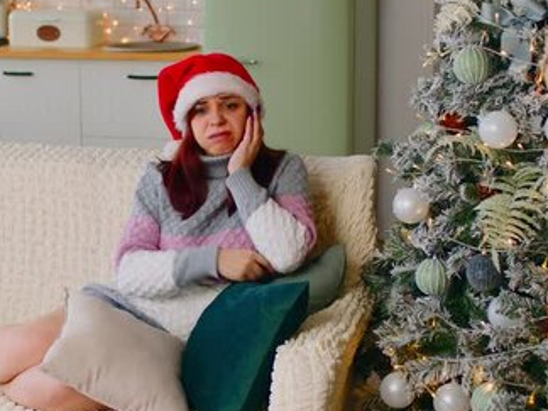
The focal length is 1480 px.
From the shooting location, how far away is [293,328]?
2.99 meters

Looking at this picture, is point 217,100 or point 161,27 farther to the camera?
point 161,27

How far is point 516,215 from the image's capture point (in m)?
2.98

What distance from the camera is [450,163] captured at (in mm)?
3071

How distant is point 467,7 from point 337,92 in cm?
316

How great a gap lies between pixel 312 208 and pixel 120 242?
44 centimetres

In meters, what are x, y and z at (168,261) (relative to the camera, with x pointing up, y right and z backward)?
(-0.12, -0.23, -3.21)

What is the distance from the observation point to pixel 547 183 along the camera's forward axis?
2966 mm

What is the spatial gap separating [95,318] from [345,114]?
3.33 m

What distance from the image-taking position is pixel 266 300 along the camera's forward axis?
9.73ft

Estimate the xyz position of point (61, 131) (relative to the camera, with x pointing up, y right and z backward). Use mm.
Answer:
(333, -950, -6595)

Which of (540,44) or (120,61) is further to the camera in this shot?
(120,61)

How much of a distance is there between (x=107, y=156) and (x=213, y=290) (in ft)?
1.92

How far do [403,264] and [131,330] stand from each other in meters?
0.61

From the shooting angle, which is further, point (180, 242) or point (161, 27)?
point (161, 27)

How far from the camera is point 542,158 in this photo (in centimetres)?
297

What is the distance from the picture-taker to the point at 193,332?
10.0 feet

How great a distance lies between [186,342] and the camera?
3.12 m

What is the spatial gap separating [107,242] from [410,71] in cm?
324

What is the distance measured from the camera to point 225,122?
340 cm

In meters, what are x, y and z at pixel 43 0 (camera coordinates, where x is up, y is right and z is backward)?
(0.98, -1.10, -7.03)
